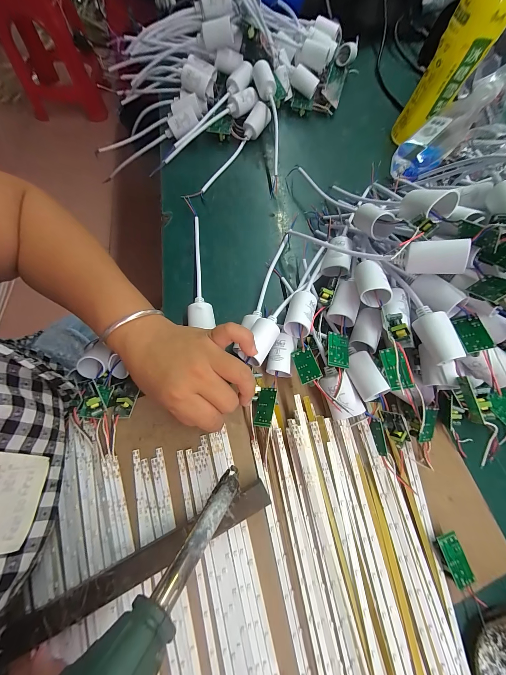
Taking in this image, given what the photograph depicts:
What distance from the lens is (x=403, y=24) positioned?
54.5 cm

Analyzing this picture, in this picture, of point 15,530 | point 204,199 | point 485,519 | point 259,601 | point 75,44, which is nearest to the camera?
point 15,530

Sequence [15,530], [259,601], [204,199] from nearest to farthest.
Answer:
[15,530] < [259,601] < [204,199]

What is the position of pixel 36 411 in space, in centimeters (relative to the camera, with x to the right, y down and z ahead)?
(-16.9, 5.7, 19.6)

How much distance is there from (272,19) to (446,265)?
23.36 inches

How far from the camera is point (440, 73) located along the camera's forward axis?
0.350 m

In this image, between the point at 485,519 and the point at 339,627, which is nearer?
the point at 339,627

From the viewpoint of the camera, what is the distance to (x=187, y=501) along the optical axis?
23.4 cm

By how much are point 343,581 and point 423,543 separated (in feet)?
0.281

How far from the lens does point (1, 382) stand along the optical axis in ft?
0.610

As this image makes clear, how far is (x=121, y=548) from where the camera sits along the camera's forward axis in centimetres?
22.0

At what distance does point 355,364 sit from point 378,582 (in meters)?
0.185

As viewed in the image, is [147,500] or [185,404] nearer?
[185,404]

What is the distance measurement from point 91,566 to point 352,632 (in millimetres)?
222

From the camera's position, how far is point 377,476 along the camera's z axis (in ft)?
0.805

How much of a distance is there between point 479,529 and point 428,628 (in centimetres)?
9.8

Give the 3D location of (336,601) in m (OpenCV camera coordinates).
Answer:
(0.069, 0.218, 0.208)

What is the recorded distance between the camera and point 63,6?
1432 mm

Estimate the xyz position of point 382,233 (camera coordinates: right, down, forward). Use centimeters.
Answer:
(13.9, -11.2, 27.2)

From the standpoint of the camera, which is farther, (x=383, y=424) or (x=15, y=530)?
(x=383, y=424)

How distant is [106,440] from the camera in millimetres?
250

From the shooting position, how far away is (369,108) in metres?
0.467

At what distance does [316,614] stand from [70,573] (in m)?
0.209
